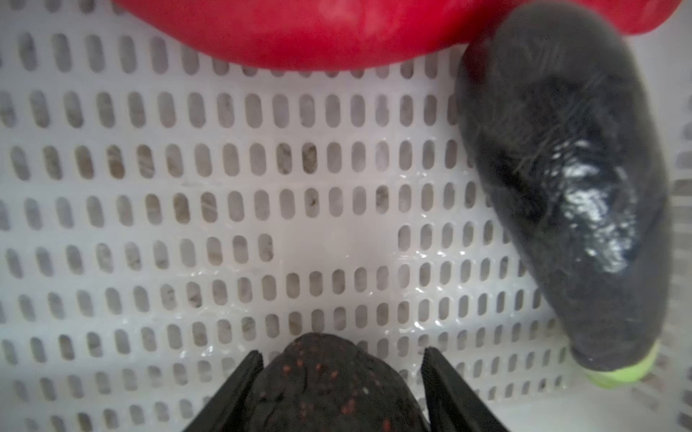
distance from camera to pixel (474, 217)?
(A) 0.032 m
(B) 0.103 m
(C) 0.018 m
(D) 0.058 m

(B)

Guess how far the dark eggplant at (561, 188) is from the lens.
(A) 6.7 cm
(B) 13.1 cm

(A)

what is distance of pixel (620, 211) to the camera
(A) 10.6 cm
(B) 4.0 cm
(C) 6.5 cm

(C)

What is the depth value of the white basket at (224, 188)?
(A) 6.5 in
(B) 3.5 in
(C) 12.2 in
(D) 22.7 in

(B)

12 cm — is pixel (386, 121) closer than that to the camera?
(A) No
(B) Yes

(B)

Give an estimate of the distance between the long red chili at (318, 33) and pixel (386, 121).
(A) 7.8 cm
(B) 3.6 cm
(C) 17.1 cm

(B)

